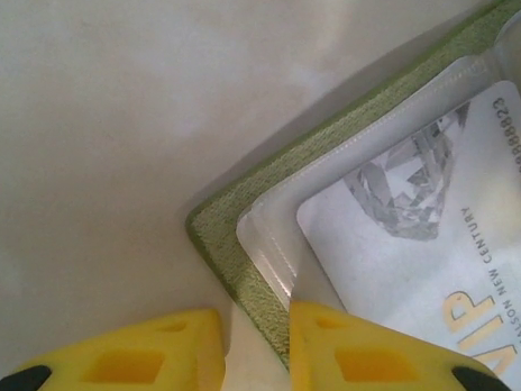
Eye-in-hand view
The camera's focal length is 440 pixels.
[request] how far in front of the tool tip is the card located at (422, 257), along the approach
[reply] The approach-axis offset between the TCP and the card located at (422, 257) is 7 millimeters.
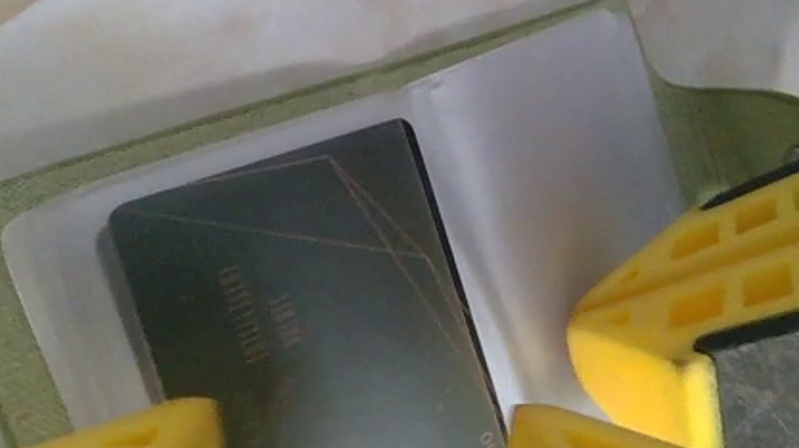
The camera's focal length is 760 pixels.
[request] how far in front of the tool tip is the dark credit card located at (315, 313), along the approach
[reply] The approach-axis offset between the TCP and the dark credit card located at (315, 313) is 40 millimeters.
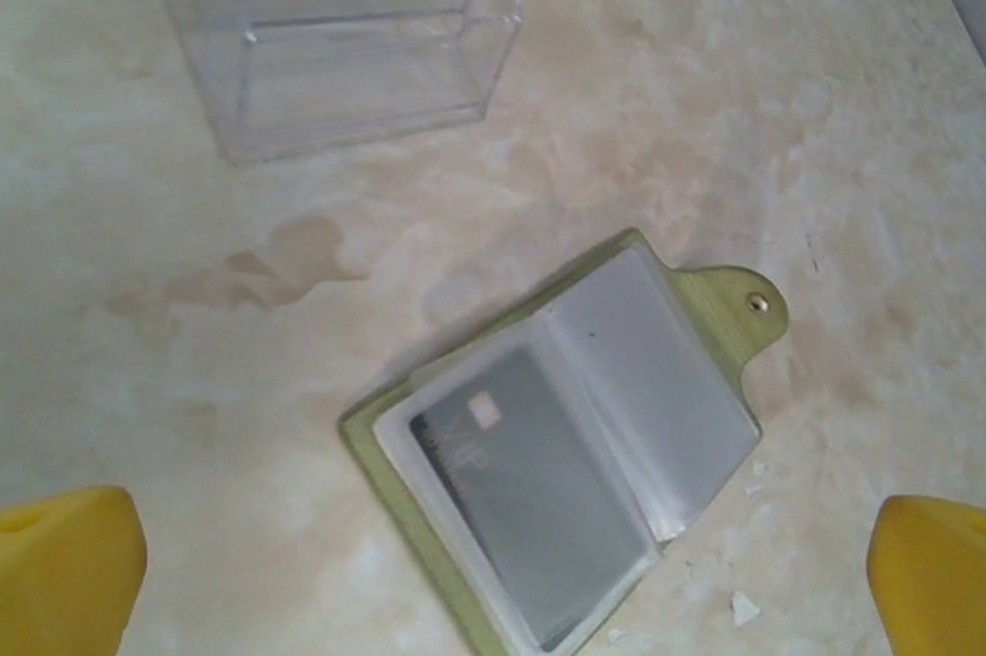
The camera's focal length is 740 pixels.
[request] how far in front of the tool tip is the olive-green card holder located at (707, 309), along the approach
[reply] The approach-axis offset between the TCP and the olive-green card holder located at (707, 309) is 212 millimeters.
